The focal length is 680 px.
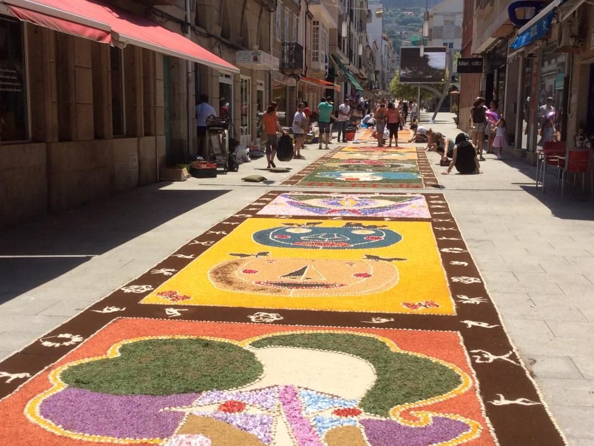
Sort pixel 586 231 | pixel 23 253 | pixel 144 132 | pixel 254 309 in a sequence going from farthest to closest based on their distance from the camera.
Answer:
pixel 144 132, pixel 586 231, pixel 23 253, pixel 254 309

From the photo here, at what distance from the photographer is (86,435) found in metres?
3.13

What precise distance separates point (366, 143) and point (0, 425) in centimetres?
2565

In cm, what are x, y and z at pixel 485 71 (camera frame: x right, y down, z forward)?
(810, -653, 2917)

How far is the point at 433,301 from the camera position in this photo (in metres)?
5.38

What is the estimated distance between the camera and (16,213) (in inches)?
348

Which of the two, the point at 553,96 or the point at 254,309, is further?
the point at 553,96

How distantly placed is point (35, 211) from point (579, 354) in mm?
7450

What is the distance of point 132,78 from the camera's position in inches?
505

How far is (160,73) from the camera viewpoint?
1416cm

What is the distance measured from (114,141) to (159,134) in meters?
2.31

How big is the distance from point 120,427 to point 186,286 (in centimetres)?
264

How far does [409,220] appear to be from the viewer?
9430 mm

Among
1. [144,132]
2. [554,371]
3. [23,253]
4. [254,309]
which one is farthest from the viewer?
[144,132]

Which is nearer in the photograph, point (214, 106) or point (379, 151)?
point (214, 106)

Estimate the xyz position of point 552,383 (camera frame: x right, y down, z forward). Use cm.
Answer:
(142, 89, 377)

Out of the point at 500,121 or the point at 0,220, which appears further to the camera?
the point at 500,121

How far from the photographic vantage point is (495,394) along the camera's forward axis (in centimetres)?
361

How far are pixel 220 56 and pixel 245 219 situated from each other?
10888 mm

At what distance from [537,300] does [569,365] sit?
1406 millimetres

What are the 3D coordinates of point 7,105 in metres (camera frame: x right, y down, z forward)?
(-3.83, -1.55, 8.96)

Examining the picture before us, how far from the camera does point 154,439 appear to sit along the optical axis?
3092mm

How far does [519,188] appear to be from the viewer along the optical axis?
12875 millimetres
